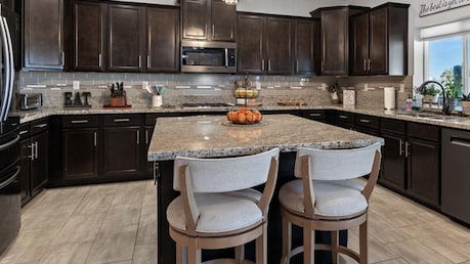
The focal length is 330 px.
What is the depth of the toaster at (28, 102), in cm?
365.4
